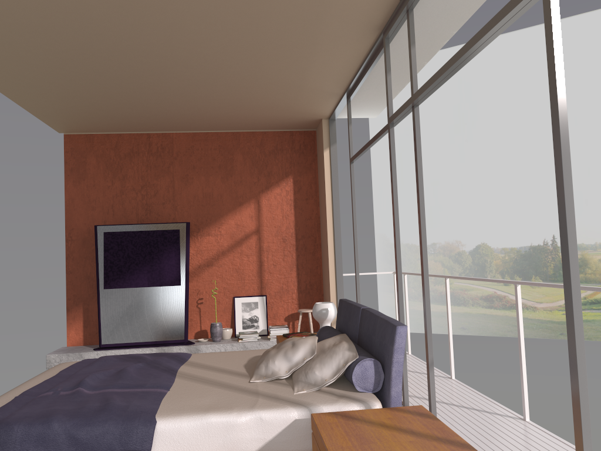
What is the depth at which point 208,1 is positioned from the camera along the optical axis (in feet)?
12.1

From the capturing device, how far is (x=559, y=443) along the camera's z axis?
3.31 metres

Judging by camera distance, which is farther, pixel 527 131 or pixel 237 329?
pixel 527 131

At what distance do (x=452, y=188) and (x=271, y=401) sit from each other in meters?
21.5

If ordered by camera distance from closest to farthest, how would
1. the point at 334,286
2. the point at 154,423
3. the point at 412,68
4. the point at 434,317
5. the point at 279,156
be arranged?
1. the point at 154,423
2. the point at 412,68
3. the point at 334,286
4. the point at 279,156
5. the point at 434,317

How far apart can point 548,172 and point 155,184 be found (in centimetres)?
1824

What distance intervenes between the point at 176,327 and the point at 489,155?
18.8m

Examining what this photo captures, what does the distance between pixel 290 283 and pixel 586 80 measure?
60.1 feet

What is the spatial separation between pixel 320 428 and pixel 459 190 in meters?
21.8

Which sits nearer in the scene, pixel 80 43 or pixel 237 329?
pixel 80 43

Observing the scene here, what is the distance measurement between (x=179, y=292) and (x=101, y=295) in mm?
972

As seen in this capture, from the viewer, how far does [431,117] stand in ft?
77.4

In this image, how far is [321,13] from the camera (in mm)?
3933

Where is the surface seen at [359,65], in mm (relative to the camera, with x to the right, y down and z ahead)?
(573, -1552, 5052)

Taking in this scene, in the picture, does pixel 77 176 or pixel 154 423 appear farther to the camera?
pixel 77 176

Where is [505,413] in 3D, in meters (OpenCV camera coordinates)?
(1.56, 1.43, 3.97)

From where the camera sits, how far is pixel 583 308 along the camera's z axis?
20.1m

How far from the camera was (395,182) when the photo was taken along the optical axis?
419 cm

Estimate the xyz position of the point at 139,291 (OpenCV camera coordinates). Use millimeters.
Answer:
(-2056, 846, 6666)

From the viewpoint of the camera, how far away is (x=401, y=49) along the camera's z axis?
470 centimetres

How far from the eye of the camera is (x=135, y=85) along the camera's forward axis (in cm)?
535

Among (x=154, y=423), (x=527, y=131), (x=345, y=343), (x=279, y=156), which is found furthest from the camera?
(x=527, y=131)

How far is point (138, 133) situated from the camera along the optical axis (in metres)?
7.24
